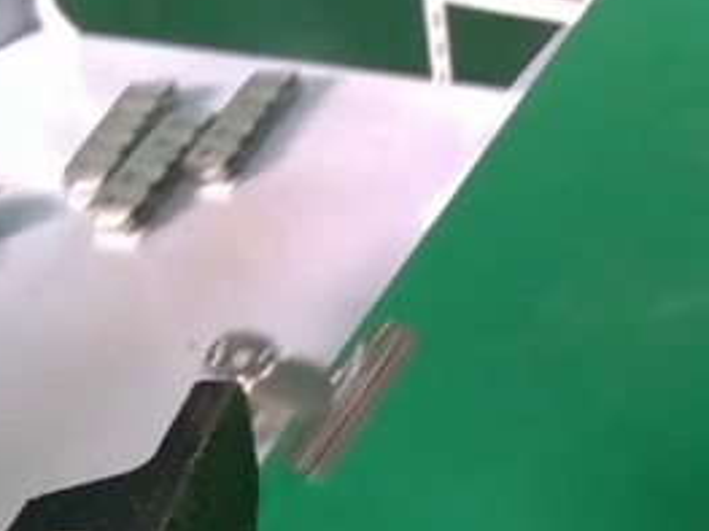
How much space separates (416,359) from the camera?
41.8 cm

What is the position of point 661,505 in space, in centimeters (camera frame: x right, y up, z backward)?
(9.6, -7.5, -35.3)

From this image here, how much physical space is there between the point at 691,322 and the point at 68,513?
32.4cm

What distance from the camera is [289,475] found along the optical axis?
0.384 metres

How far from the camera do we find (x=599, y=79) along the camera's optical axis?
1.812ft

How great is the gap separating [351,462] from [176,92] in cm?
45.8

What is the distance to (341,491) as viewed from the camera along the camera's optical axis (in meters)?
0.376

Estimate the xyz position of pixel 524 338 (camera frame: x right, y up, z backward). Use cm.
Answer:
(6.2, -2.6, -42.0)

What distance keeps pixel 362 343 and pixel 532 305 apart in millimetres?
64

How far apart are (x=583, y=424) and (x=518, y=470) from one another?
29 mm

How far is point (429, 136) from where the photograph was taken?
73.1cm

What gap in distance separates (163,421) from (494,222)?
19.2cm

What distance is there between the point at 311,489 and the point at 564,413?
0.286 ft

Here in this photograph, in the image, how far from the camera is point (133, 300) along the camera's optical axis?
0.640 m

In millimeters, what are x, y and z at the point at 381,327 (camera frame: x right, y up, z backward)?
(11, -23, -433)

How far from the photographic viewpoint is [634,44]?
0.576 metres

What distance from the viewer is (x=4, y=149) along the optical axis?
2.530 feet

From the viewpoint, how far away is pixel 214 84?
805 millimetres
